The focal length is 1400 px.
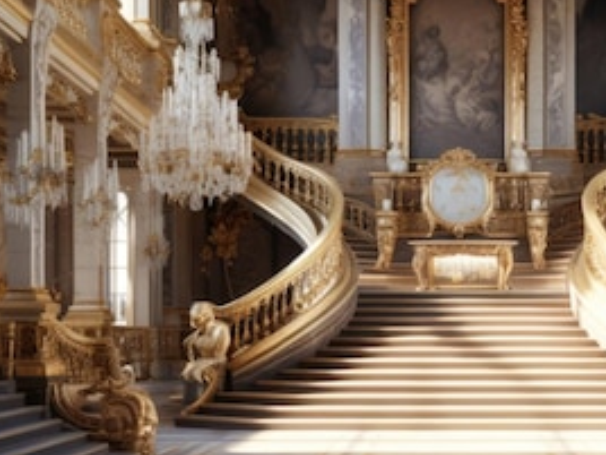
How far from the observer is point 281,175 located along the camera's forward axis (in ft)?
77.3

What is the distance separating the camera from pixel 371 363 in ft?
56.1

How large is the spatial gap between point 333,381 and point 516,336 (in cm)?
276

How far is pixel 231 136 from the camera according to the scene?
16898mm

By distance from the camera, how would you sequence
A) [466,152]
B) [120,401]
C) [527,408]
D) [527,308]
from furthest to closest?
[466,152] → [527,308] → [527,408] → [120,401]

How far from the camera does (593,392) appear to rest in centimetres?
1597

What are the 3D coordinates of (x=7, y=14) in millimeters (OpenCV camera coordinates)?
(-2917, -2116, 14346)

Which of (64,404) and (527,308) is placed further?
(527,308)

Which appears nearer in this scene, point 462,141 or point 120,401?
point 120,401

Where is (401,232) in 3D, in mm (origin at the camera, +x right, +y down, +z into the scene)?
(1616, 74, 22991)

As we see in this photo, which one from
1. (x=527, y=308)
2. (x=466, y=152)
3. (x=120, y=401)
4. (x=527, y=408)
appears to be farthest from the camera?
(x=466, y=152)

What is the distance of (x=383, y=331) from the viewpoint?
59.9 feet

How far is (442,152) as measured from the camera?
24.8 m

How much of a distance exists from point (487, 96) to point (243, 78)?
4353 millimetres

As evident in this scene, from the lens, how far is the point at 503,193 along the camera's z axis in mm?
23092

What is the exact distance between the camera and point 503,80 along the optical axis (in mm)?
24820

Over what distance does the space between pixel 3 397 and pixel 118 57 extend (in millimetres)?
8183

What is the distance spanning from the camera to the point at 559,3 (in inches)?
946

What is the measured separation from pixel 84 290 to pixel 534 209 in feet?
26.4

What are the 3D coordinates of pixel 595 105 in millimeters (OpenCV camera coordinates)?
(5296, -2220, 25007)

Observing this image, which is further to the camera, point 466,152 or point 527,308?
point 466,152

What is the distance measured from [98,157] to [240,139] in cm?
205

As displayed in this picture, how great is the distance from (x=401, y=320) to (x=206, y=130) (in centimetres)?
397
